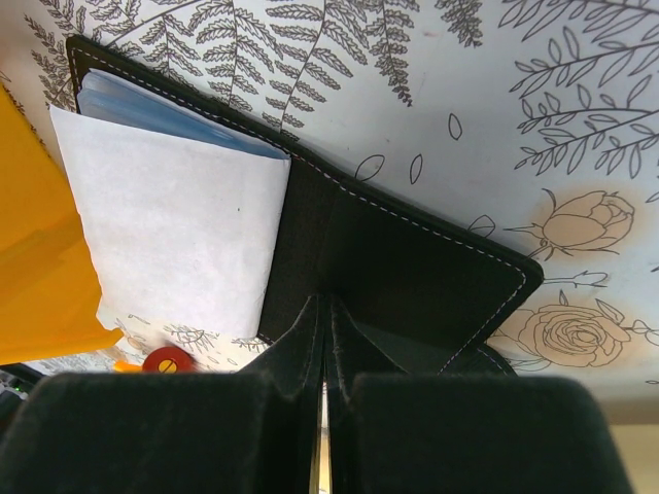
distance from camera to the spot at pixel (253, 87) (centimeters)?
About 11.2 cm.
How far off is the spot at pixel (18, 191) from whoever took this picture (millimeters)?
Approximately 159 mm.
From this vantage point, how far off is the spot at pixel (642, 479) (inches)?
Close to 5.6 in.
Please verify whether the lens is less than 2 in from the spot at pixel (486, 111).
No.
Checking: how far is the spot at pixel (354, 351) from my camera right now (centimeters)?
Somewhere near 9.1 cm.
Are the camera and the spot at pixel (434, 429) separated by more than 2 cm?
Yes.
